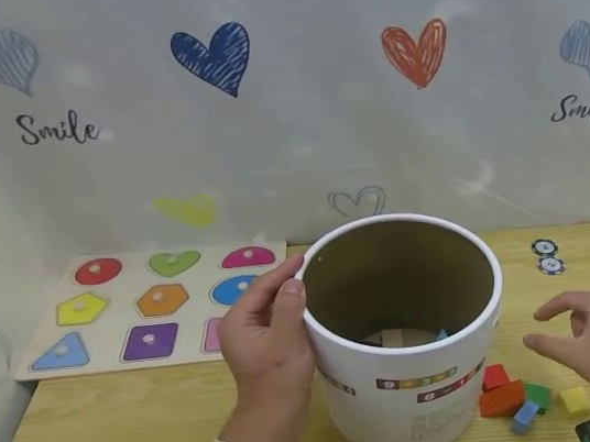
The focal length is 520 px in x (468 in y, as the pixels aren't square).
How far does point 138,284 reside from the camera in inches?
30.36

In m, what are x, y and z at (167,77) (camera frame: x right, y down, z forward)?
(-0.126, -0.165, 0.622)

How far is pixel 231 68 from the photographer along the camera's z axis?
0.600m

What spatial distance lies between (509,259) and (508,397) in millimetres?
270

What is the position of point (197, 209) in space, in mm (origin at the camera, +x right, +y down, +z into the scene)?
(-123, -15, 758)

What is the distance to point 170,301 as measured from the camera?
73.4cm

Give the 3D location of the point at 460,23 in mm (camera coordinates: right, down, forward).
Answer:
(175, -232, 550)

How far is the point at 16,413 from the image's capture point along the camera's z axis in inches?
25.70

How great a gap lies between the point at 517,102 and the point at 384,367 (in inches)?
15.81

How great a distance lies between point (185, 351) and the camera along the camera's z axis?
0.668 meters

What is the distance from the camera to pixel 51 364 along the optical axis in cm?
69.0

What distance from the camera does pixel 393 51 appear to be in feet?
1.848

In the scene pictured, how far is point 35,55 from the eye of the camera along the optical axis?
24.44 inches

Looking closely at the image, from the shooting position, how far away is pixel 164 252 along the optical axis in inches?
32.14

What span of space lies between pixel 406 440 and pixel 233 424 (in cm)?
17.3
